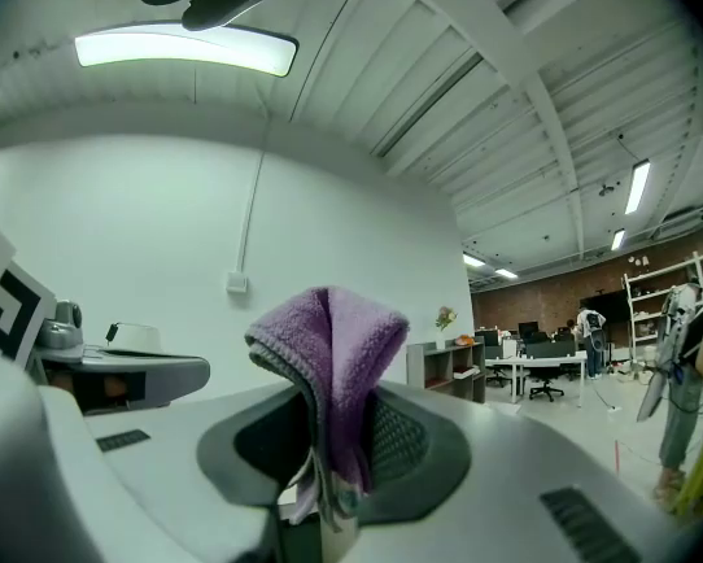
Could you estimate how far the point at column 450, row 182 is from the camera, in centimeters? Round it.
Approximately 179 centimeters.
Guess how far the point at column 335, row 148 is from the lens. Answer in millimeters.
The point at column 335, row 148 sits about 1258 millimeters away.
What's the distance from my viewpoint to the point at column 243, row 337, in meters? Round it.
Close to 0.75 meters.
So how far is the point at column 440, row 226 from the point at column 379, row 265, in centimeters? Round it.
I'd say 91 centimeters.
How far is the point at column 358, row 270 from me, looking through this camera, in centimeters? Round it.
It's roughly 113 centimeters from the lens.
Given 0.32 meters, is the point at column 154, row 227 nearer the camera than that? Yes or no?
No.
